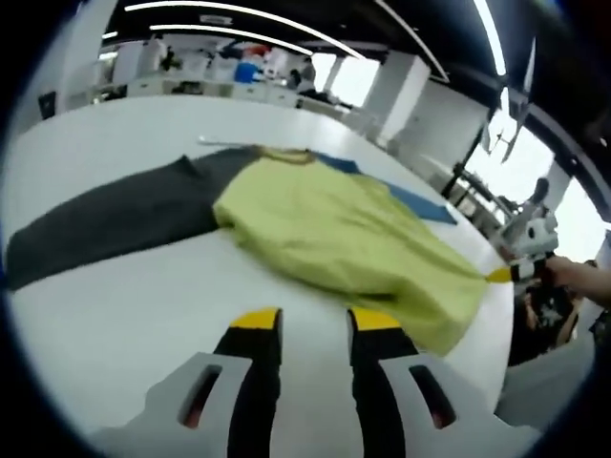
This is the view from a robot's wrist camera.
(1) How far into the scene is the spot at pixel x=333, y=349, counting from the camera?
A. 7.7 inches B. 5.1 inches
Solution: B.
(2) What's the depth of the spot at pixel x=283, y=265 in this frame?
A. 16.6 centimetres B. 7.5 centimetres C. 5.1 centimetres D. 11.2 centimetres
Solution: A.
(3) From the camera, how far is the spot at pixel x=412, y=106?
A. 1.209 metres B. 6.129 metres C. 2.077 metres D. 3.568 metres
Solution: D.
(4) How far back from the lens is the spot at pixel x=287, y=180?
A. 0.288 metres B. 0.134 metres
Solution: A.
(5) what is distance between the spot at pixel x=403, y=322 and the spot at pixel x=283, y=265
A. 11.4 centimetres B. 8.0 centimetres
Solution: A.
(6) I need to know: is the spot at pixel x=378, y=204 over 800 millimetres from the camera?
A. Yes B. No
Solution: B.
